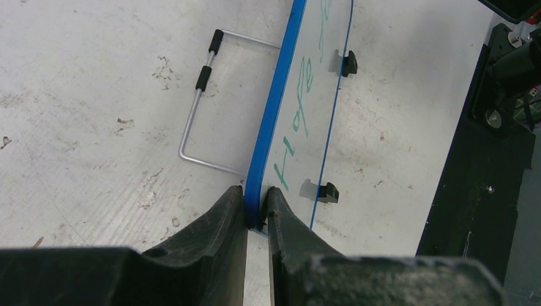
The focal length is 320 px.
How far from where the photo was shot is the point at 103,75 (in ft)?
1.004

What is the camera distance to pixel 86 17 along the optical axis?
0.314 meters

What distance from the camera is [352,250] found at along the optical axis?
345 millimetres

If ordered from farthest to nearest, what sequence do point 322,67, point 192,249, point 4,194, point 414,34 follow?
point 414,34
point 4,194
point 322,67
point 192,249

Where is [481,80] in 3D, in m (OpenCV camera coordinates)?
(0.309, -0.105, 0.465)

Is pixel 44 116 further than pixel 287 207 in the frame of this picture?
Yes

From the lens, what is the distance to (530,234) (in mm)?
432

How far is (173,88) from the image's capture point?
1.065ft

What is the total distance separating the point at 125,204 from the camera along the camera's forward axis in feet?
0.938

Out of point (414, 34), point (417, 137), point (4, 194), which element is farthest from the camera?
point (414, 34)

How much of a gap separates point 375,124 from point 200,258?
36.2 cm

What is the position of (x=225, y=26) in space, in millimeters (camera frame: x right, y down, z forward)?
(-51, -143, 359)

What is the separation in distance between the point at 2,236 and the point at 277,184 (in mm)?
251

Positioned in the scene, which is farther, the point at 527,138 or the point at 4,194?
the point at 527,138

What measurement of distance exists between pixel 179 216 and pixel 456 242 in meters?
0.334

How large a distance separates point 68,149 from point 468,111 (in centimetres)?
49.6

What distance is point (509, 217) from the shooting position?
1.403ft

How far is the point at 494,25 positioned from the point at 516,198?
0.278 m

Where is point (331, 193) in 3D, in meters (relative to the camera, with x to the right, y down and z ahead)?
(0.065, 0.043, 0.334)

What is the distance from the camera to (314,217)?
13.28 inches

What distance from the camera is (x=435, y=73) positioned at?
17.54 inches

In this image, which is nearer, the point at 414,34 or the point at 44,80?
the point at 44,80

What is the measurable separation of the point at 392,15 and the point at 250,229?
429mm
